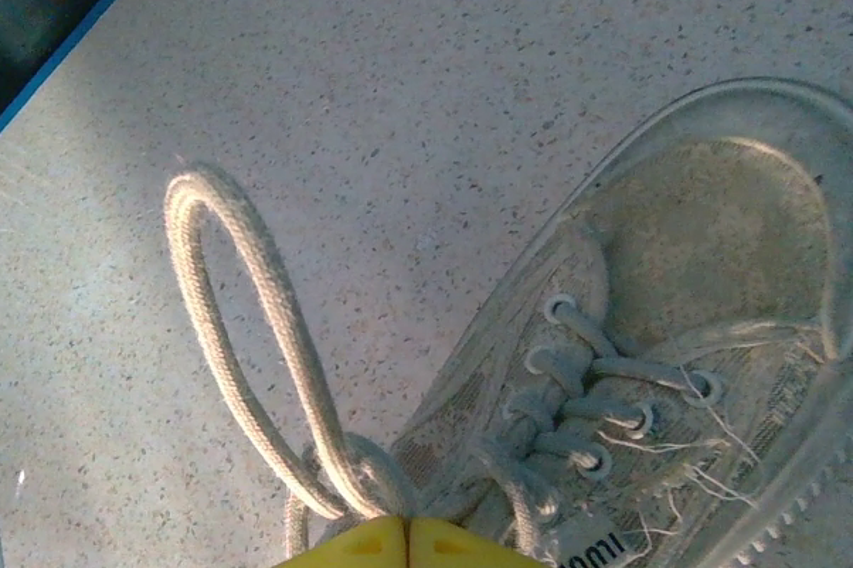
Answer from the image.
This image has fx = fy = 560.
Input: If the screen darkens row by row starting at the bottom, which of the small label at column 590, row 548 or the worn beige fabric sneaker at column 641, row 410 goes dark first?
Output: the small label
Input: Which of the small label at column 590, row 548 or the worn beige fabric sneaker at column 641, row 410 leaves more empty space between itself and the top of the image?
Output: the small label
